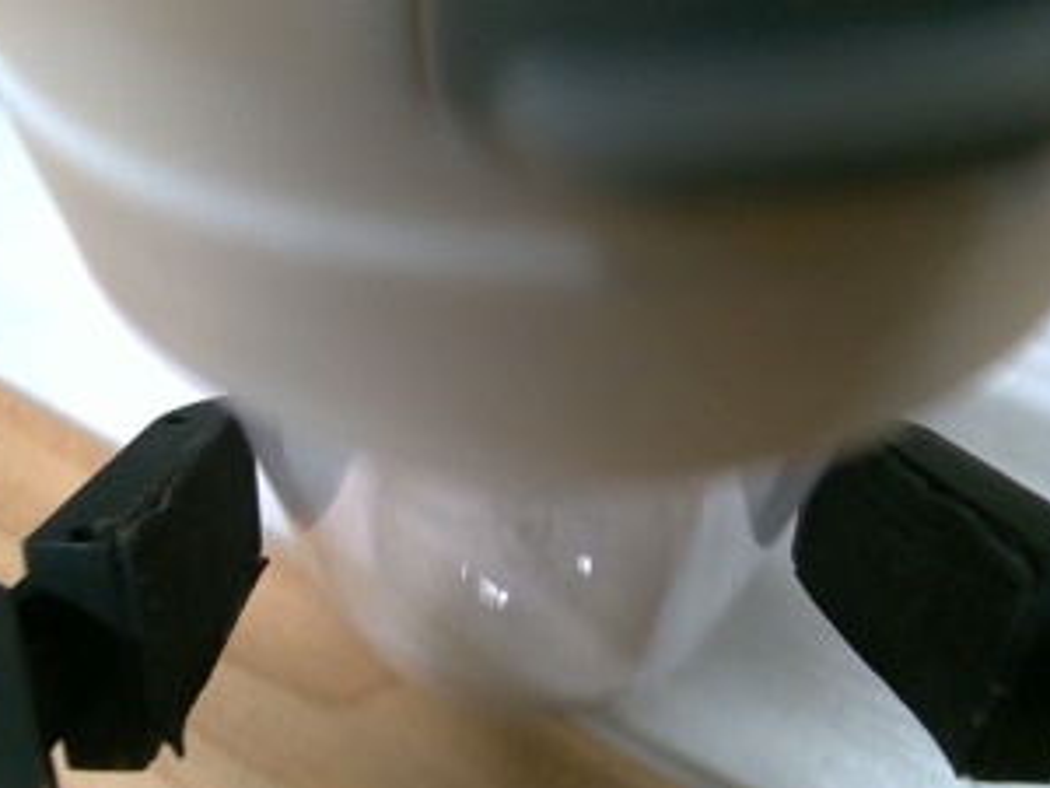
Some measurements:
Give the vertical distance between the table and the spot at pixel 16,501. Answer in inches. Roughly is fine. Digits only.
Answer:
0
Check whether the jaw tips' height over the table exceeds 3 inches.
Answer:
no
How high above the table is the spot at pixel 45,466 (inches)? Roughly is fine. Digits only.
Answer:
0
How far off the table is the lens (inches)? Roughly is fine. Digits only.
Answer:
6
